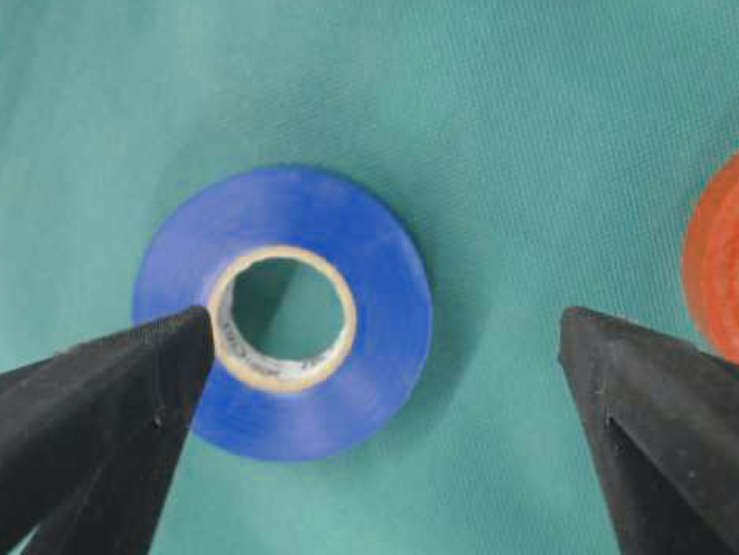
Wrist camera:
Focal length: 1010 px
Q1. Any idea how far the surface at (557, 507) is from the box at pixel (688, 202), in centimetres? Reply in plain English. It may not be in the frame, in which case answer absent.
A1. absent

